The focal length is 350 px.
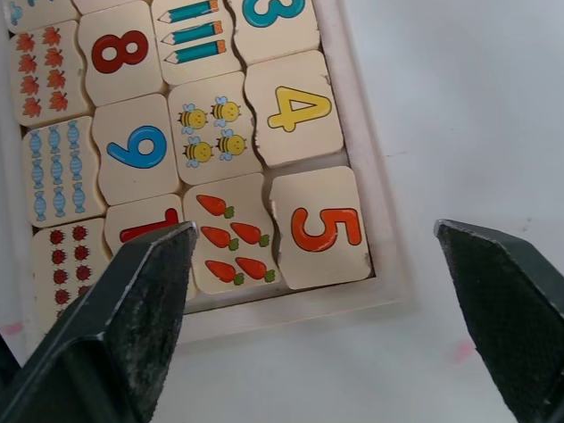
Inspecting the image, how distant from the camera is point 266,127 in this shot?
0.384ft

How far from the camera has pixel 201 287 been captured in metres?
0.114

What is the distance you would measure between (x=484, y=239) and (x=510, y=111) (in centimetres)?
6.3

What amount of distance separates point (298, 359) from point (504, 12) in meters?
0.138

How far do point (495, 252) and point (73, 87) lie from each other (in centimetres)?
14.2

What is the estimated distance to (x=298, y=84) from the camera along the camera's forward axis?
4.61 inches

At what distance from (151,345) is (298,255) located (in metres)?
0.055

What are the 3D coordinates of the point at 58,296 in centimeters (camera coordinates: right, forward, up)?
(-7.7, 11.9, -2.9)

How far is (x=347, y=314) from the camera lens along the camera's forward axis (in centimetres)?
11.5

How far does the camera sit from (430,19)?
12.1 centimetres

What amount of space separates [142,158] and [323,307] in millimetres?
80

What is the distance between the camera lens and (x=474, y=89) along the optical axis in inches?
4.62

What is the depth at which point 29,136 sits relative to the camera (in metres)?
0.125

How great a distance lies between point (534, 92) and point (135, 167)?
0.138 meters

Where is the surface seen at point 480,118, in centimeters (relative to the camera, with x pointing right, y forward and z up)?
(6.7, 11.6, 3.1)

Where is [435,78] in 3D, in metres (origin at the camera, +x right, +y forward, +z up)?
(0.053, 0.119, 0.046)

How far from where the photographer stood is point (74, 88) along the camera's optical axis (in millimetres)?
125

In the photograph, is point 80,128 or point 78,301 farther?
point 80,128

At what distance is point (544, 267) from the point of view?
0.222 feet

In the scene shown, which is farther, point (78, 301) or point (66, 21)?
point (66, 21)

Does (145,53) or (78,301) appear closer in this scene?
(78,301)
